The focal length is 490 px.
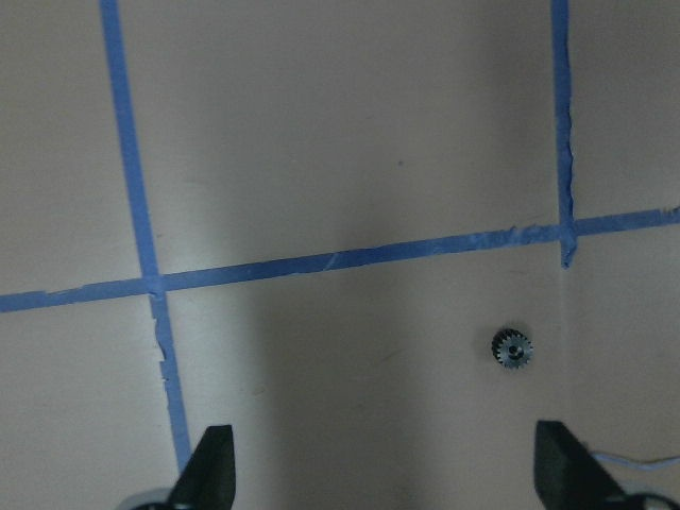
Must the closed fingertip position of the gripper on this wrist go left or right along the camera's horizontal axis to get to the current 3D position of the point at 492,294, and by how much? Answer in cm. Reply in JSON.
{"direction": "right", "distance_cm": 7.6}

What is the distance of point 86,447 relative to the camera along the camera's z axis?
0.994ft

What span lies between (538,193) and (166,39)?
0.23m

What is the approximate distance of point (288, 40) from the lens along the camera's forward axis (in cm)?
27.1

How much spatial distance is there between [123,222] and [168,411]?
117 mm

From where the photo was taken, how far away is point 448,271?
0.29m

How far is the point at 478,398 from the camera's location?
0.30 m

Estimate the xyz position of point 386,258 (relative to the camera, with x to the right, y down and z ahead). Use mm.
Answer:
(25, 1, 288)

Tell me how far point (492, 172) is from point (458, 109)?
1.59 inches

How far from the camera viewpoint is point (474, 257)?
0.948 feet

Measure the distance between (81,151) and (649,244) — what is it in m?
0.33

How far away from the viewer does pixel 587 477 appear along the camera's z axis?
11.4cm

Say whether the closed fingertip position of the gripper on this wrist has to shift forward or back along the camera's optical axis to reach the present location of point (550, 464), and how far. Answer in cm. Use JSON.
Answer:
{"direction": "back", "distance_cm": 2.6}

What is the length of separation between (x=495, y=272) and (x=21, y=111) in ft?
0.94

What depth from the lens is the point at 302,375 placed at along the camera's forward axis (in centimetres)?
29.8

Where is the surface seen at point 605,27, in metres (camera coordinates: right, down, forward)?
(0.145, -0.127, 0.272)

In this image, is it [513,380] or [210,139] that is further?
[513,380]

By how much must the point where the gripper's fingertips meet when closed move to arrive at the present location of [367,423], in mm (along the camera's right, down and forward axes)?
(2, 45, 143)

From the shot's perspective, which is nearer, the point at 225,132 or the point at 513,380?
the point at 225,132

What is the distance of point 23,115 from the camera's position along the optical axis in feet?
0.90

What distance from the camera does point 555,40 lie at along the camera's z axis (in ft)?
0.89

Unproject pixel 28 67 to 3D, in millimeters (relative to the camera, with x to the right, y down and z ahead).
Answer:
(-174, -105, 271)

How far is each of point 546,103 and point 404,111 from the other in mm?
80

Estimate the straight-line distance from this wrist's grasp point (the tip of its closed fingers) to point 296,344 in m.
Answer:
0.14
